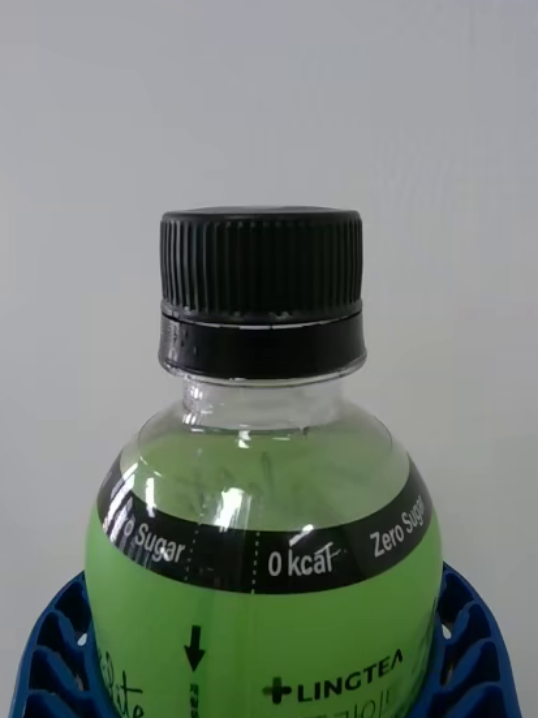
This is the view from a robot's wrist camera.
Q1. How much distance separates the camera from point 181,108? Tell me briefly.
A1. That's 269 mm.

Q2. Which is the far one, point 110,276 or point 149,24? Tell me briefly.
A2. That's point 110,276.

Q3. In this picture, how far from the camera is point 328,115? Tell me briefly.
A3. Estimated at 239 mm.

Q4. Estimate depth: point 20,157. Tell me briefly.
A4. Looks like 319 mm.

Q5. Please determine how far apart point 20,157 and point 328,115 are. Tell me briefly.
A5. The distance is about 200 mm.

